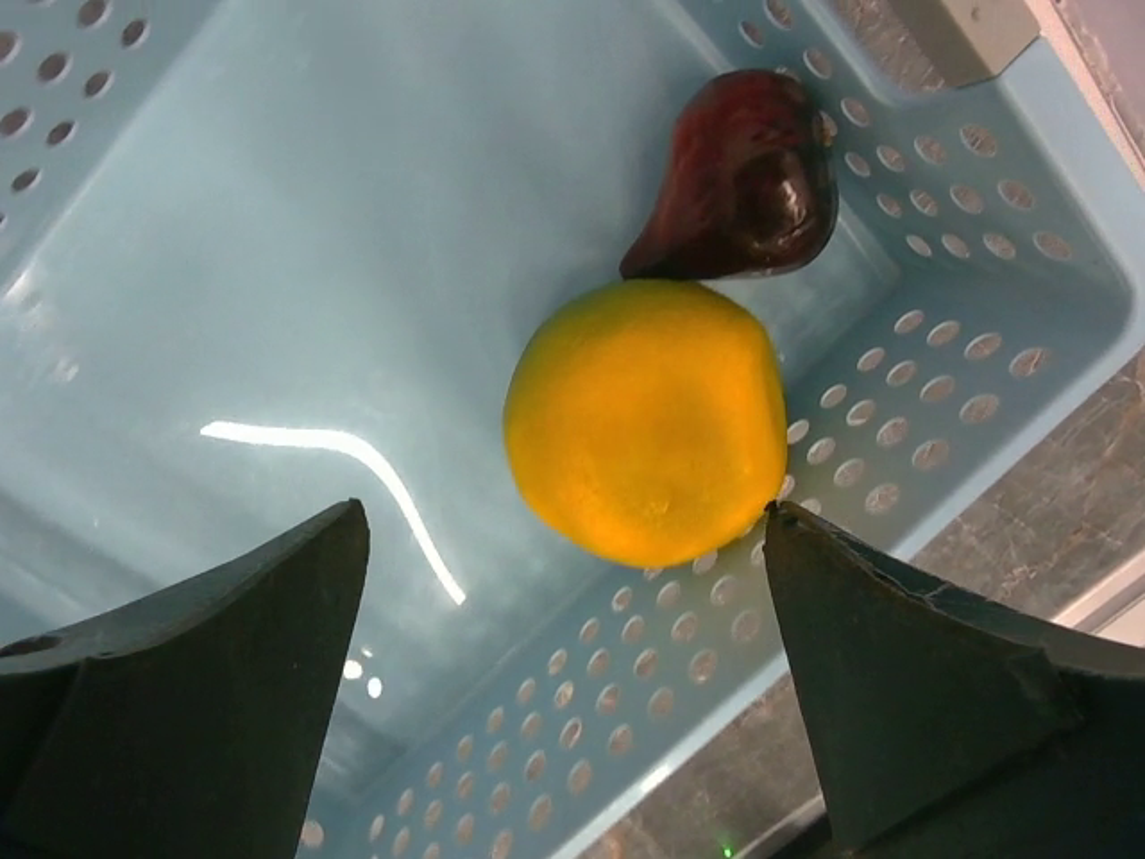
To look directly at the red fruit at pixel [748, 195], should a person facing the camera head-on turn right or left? left
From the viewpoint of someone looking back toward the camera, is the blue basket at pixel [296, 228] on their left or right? right
